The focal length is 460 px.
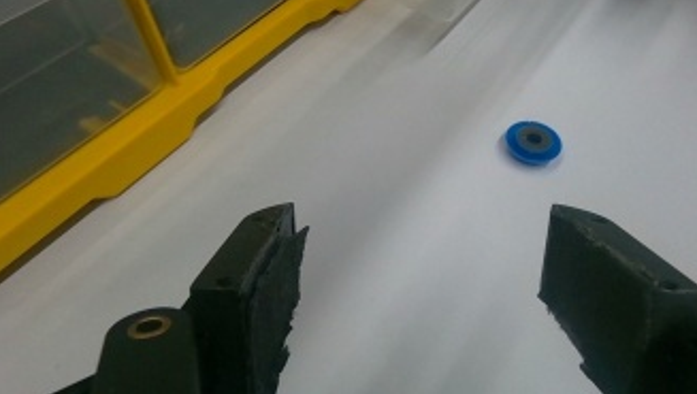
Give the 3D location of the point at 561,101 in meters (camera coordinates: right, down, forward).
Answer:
(0.125, -0.056, 0.264)

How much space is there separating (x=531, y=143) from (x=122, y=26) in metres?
0.205

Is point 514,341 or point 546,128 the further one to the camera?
point 546,128

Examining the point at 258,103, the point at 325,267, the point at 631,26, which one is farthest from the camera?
the point at 631,26

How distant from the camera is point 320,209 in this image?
0.228 metres

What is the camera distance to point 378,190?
0.233m

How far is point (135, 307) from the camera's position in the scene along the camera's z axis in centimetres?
20.4

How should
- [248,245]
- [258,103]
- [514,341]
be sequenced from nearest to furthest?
[248,245] → [514,341] → [258,103]

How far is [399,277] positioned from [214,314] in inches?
5.52

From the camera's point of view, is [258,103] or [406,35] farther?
[406,35]

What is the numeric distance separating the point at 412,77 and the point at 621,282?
8.88 inches

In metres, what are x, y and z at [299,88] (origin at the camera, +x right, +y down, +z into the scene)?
(-0.029, -0.065, 0.282)

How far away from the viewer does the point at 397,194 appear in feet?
0.755

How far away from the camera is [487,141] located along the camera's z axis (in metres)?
0.248

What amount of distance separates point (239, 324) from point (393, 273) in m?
0.140

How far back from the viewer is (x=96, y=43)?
21.1 centimetres

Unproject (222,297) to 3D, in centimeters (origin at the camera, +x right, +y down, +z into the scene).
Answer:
(-1.9, 1.5, 7.0)

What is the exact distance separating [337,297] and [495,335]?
6.8 centimetres

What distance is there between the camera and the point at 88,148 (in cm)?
22.5

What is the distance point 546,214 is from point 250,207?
0.145m

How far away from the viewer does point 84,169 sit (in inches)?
8.64

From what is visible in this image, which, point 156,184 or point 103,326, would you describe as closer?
point 103,326

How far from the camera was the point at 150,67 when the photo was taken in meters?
0.236
